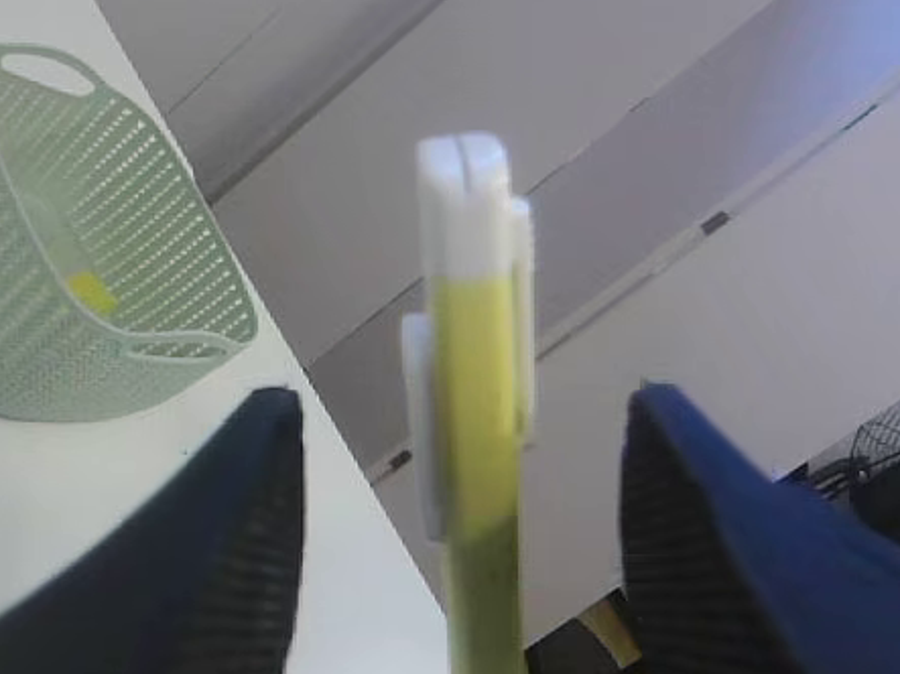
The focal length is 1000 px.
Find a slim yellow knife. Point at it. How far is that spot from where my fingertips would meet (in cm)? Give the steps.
Where the fingertips would meet: at (466, 457), depth ≈ 12.0 cm
Slim yellow knife: at (468, 350), depth ≈ 10.3 cm
Ahead = object depth - fingertip depth = 10.3 - 12.0 = -1.7 cm
Right of the fingertips ≈ 0.0 cm
Down from the fingertips ≈ -1.6 cm
Total distance = √(ahead² + right² + down²) = √((-1.7)² + 0.0² + (-1.6)²) = 2.3 cm
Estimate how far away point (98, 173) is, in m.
0.66
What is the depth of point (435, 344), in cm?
10.4
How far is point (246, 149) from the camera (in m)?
2.03
